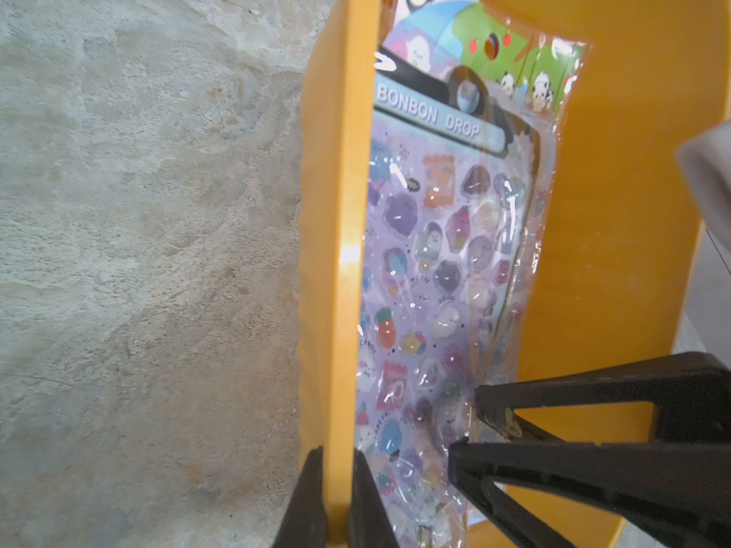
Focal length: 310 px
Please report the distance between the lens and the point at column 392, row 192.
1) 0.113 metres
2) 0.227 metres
1) 0.113 metres
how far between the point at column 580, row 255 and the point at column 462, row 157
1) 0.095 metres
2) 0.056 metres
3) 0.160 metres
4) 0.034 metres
1) 0.095 metres
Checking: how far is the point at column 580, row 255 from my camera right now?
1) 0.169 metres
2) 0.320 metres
1) 0.169 metres
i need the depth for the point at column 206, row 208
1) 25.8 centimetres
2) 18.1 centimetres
2) 18.1 centimetres
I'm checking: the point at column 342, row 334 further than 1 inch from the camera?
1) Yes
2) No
1) Yes
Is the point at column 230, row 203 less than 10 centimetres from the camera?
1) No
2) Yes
1) No
